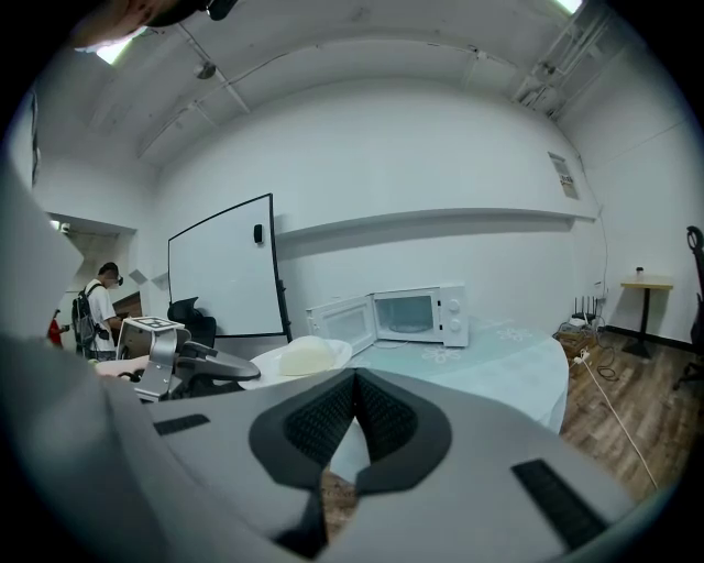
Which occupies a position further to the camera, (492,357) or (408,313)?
(408,313)

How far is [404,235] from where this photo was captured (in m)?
1.155

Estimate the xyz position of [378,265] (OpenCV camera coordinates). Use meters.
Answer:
(0.183, -0.122, 1.178)

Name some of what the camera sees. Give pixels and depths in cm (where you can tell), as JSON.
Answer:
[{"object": "microwave", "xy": [409, 313], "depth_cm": 88.3}, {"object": "dish", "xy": [299, 357], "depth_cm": 22.3}, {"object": "person", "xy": [95, 313]}]

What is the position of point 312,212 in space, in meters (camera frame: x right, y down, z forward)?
(-0.277, -0.477, 1.068)

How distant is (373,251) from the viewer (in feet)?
3.873

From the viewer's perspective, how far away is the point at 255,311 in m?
0.963

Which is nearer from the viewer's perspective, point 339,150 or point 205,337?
point 205,337

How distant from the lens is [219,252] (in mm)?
989

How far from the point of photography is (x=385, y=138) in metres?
1.014

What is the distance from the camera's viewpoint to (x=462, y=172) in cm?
95.6

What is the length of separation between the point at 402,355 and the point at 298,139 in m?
1.685

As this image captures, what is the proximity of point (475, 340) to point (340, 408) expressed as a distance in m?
0.777

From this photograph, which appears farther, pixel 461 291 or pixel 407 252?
pixel 407 252

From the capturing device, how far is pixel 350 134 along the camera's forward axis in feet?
3.413

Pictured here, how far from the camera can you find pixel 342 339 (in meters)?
0.672

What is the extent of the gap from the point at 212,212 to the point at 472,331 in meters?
2.099

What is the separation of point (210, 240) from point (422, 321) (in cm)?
153.5
